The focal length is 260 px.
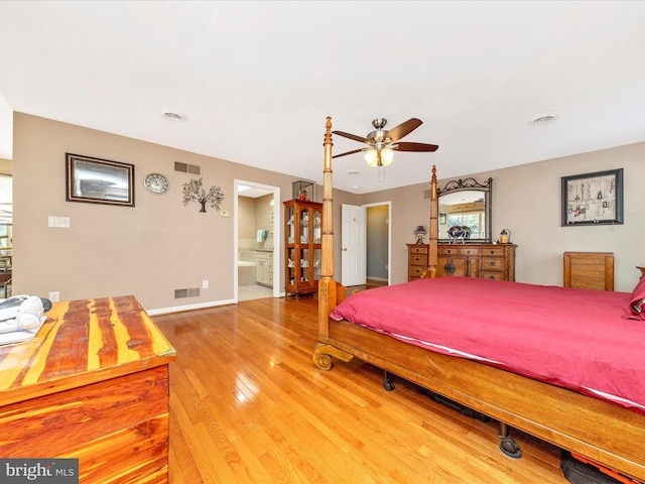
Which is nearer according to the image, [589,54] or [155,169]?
[589,54]

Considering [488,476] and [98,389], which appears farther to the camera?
[488,476]

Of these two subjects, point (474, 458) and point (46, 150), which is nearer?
point (474, 458)

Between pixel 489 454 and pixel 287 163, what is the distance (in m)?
4.14

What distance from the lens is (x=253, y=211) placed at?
298 inches

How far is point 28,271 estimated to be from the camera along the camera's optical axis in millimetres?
2805

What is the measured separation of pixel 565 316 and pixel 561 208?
341 centimetres

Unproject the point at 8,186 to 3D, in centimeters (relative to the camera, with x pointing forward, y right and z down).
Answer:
(466, -566, -101)

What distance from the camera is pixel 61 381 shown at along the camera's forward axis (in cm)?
72

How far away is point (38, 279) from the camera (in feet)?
9.40

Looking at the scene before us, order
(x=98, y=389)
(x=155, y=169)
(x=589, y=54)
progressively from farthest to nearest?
(x=155, y=169) > (x=589, y=54) > (x=98, y=389)

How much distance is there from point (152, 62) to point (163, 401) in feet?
7.54

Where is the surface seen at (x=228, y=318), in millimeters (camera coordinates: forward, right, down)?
(3543, -1291, 1042)

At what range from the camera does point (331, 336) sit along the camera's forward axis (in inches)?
86.4

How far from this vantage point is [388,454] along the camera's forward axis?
133 cm

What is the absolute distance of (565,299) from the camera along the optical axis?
184 cm

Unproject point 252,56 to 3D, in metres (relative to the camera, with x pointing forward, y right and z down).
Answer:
(1.88, -0.51, -1.34)

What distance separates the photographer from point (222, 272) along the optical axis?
13.8 feet

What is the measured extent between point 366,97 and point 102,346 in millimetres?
2514

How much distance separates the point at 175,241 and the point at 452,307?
3668mm

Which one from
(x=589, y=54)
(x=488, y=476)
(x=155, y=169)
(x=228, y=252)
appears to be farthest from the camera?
(x=228, y=252)

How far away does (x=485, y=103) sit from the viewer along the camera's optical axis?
2.43 meters

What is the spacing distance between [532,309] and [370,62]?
2013 mm
